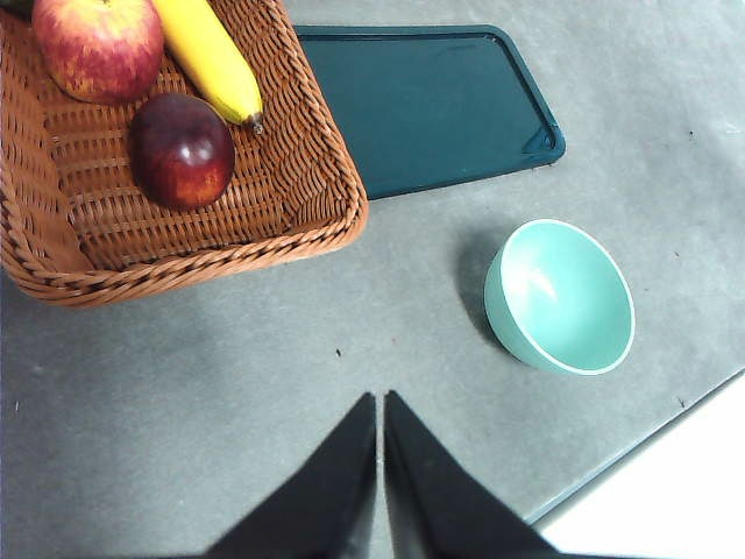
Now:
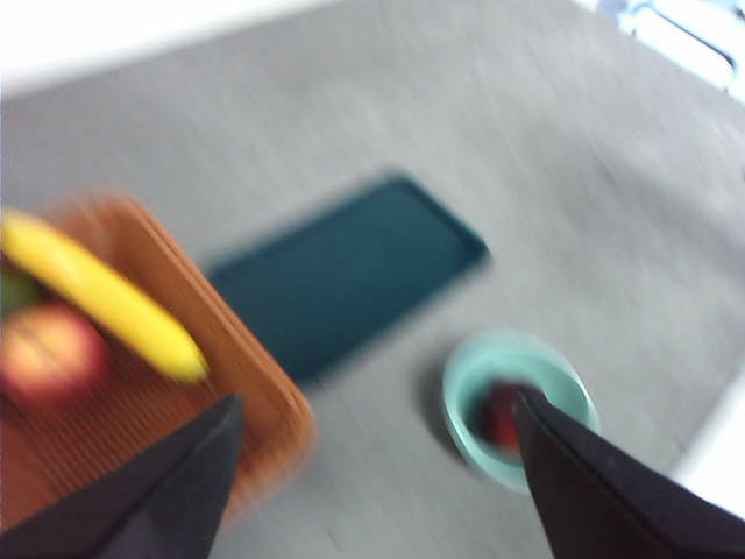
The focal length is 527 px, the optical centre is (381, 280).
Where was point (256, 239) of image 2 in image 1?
[334, 25]
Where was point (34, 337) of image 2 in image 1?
out of view
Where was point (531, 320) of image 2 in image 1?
[583, 231]
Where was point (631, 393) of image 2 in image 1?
[653, 335]
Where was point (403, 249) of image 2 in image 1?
[482, 107]
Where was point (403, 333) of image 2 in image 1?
[458, 189]
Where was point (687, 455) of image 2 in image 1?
[684, 411]
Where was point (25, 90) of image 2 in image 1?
out of view
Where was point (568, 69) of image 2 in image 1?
[681, 16]
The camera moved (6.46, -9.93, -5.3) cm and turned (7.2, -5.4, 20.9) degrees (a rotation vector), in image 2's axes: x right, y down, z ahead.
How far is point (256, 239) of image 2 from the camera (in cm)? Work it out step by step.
In image 1: (334, 25)
Lens distortion: small
Corrected for the turn = (334, 25) rotated by (-7.2, 5.4, -20.9) degrees = (313, 126)
Parallax in y = 126 − 239 = -113 px
Pixels from centre = 126 − 280 = -154 px
Depth = (focal length × move down − pixels from centre × move ahead) ÷ parallax = (527 × (-9.93) − (-154) × (-5.3)) ÷ (-113) = (-5233.11 − 816.2) ÷ (-113) = -6049.31 ÷ (-113) = 53.5 cm
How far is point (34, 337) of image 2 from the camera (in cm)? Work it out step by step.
In image 1: out of view, so can't triangulate
Estimated depth ≈ 36.2 cm
